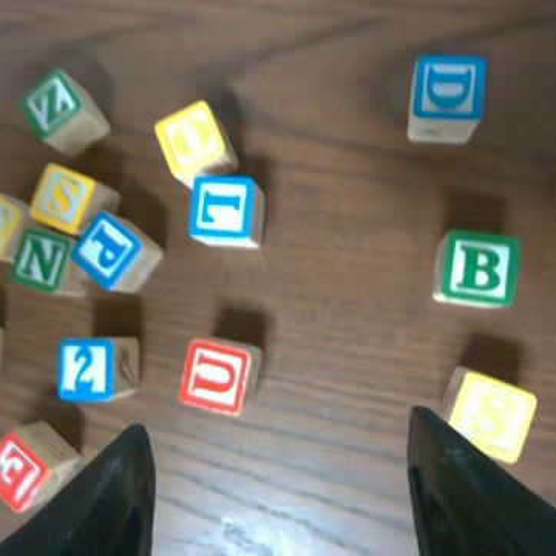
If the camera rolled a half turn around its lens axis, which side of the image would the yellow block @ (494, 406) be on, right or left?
left
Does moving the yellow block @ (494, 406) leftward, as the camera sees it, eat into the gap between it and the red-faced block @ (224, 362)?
yes
